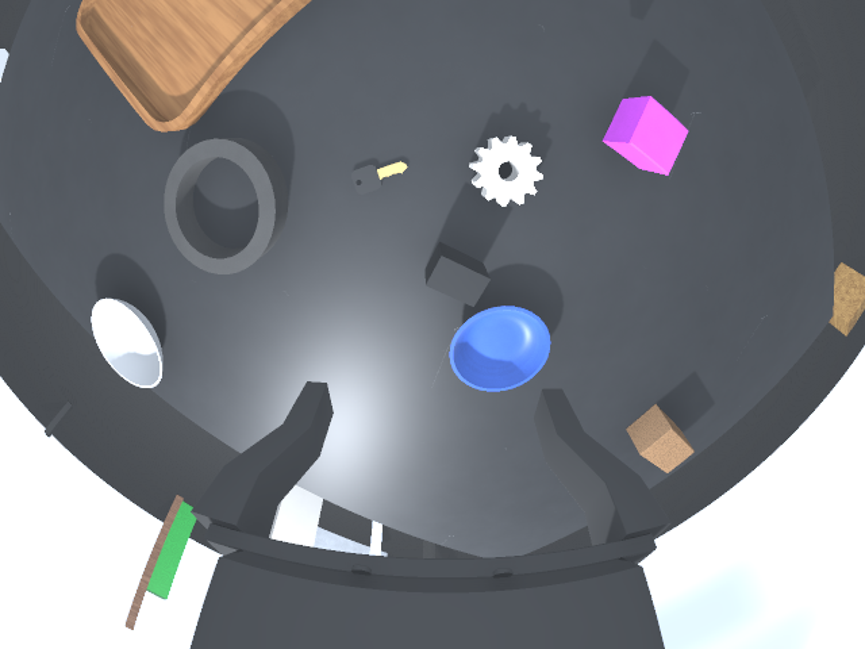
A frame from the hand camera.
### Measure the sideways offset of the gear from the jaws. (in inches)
Right 2.1 in

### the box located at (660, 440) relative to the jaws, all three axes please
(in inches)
Right 10.1 in; down 6.9 in; forward 4.1 in

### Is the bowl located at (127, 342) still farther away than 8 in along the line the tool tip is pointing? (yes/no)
No

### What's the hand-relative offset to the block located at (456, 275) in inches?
Right 0.5 in; up 0.4 in; forward 4.3 in

